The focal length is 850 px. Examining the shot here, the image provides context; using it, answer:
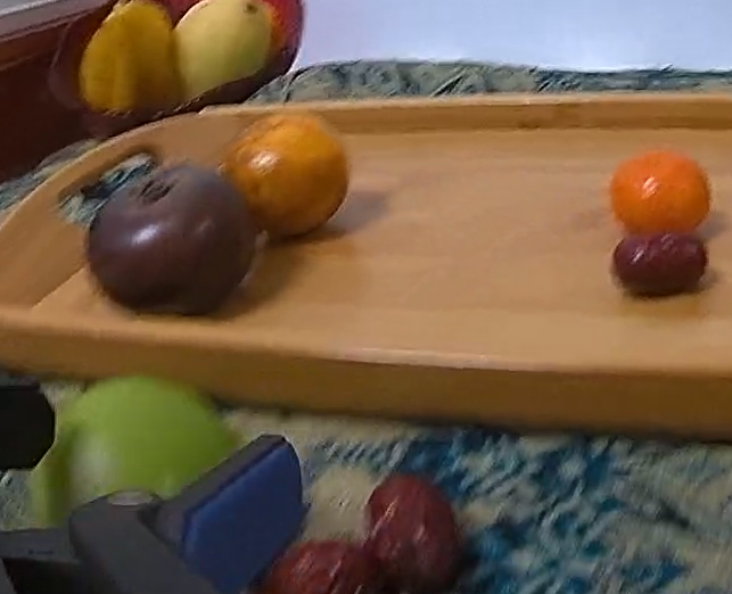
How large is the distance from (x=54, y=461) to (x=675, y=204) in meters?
0.216

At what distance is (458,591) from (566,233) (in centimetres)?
16.7

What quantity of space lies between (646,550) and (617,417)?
0.039 m

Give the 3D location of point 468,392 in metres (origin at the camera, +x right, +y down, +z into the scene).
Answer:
(0.027, 0.026, 0.226)

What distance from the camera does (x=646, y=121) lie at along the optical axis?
0.410 metres

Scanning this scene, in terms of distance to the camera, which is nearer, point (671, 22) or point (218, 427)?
point (218, 427)

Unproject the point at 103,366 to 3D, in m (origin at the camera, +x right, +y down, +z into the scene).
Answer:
(-0.090, 0.024, 0.280)

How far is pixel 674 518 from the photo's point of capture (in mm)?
192

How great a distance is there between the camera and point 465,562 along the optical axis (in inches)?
7.74

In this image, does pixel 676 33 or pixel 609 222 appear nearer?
pixel 609 222

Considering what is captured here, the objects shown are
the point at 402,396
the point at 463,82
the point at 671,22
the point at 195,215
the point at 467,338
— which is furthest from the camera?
the point at 671,22

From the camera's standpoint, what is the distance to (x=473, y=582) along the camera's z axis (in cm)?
19.1

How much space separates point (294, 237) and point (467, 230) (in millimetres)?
74

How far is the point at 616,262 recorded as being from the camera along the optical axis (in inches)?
10.44

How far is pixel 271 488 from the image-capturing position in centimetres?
11.8

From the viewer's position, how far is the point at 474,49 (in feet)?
2.580

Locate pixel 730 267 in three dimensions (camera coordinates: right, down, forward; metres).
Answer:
(0.124, -0.009, 0.272)

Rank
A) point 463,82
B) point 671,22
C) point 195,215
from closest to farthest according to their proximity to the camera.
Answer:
point 195,215 < point 463,82 < point 671,22

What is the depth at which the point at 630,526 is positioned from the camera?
0.194 m

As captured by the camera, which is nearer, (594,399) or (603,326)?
(594,399)

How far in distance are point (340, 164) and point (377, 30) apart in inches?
20.34

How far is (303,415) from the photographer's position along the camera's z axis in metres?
0.257

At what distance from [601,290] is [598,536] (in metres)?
0.103
